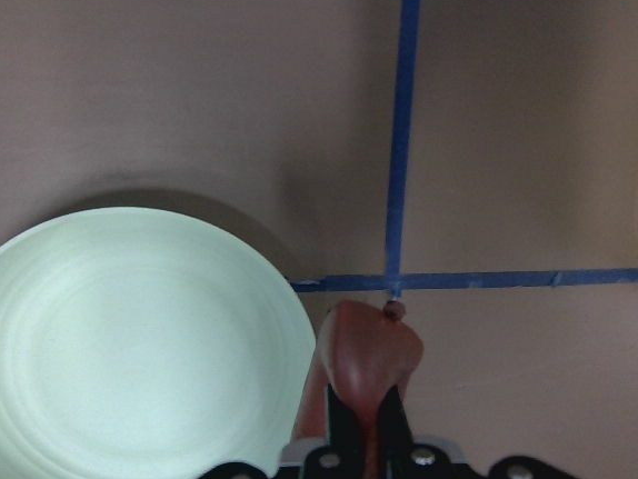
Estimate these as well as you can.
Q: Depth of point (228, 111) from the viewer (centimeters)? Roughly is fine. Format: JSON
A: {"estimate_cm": 28}
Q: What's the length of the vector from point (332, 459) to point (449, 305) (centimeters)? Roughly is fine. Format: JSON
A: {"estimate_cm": 23}
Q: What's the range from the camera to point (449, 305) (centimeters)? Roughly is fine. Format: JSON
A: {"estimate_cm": 33}
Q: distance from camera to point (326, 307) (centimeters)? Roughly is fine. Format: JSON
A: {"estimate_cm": 32}
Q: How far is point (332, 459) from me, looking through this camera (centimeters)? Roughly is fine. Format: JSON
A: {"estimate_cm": 11}
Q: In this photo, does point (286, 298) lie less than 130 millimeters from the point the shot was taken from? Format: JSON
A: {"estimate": false}
